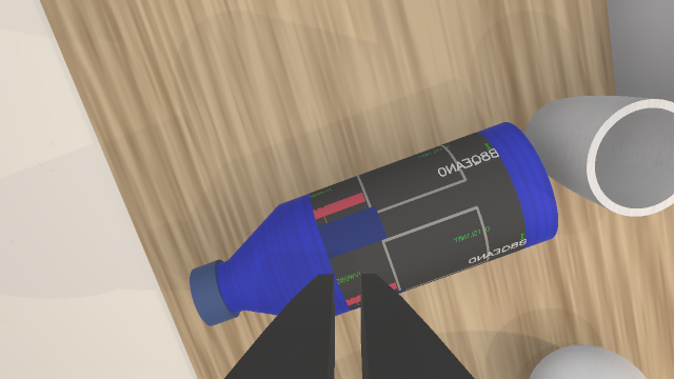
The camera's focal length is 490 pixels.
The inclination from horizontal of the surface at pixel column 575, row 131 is 89°.
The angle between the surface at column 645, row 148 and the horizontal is 88°.
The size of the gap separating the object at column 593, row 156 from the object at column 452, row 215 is 0.012 m.
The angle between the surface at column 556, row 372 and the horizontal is 89°.
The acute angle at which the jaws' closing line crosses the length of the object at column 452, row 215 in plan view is 19°.
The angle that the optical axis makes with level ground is 76°.
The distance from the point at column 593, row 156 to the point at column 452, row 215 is 0.061 m.
